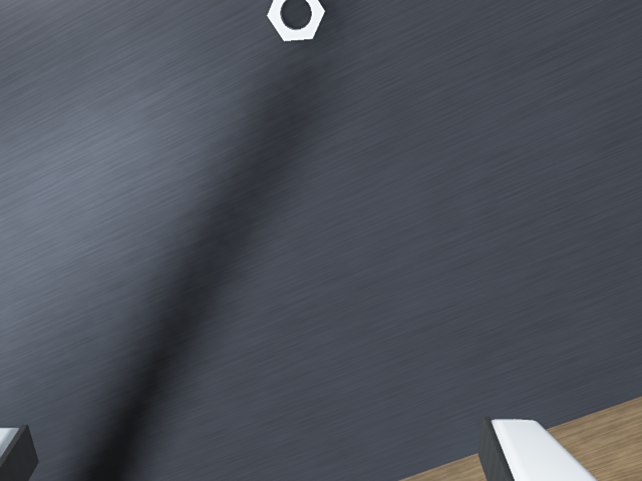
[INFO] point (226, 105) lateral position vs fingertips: left by 41 mm
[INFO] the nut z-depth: 300 mm
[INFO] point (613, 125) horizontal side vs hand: right
